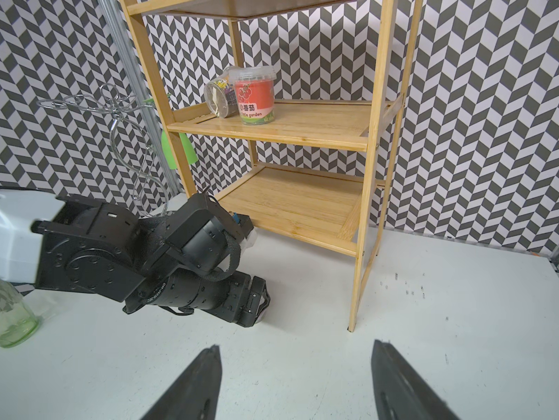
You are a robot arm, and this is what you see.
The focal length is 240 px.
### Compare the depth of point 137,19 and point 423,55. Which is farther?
point 423,55

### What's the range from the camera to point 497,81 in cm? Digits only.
44.9

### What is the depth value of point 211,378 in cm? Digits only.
8.0

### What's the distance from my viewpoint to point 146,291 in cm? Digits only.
23.6

